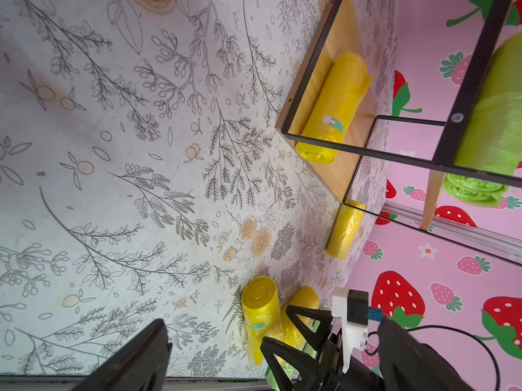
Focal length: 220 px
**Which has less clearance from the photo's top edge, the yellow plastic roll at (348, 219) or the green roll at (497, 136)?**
the green roll

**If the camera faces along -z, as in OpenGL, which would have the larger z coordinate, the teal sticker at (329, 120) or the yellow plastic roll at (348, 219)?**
the teal sticker

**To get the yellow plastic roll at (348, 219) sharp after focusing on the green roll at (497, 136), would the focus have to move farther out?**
yes

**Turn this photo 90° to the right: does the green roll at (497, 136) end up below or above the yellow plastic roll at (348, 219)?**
below

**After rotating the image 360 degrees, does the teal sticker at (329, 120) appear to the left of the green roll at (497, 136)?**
yes

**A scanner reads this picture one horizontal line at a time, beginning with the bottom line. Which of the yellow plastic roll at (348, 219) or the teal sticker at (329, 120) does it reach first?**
the yellow plastic roll

